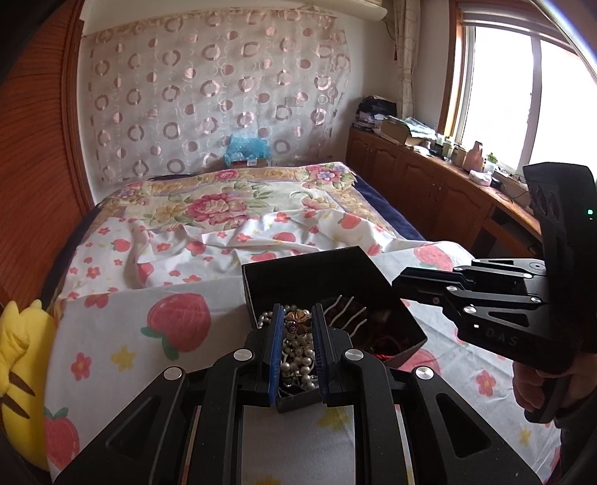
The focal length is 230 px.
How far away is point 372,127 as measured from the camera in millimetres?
1770

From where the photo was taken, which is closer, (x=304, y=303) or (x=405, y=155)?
(x=304, y=303)

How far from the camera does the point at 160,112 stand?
132.1 centimetres

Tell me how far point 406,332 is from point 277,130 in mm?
1999

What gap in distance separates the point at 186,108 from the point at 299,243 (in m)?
1.55

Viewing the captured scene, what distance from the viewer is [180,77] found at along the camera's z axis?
1205 millimetres

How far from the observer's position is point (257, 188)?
3.639ft

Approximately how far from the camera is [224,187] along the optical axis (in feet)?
3.63

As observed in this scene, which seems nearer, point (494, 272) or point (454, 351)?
point (494, 272)

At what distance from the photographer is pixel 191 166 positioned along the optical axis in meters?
1.73

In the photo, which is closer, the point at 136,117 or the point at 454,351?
the point at 454,351

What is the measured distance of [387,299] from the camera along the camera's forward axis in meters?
0.21

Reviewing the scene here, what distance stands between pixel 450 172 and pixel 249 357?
1.51 metres

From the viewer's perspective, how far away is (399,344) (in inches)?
7.24

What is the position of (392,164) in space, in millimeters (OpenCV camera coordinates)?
(737, -701, 1594)

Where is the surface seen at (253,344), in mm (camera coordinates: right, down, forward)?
(-17, 35, 82)

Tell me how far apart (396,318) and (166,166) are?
80.65 inches
